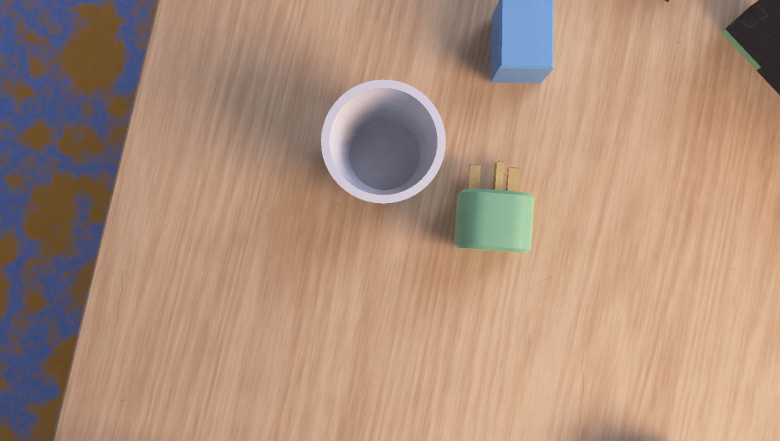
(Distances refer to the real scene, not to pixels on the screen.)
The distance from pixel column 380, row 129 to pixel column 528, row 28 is 4 in.
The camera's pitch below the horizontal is 87°.
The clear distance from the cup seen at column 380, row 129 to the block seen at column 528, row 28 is 2 in.
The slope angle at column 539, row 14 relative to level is 0°.
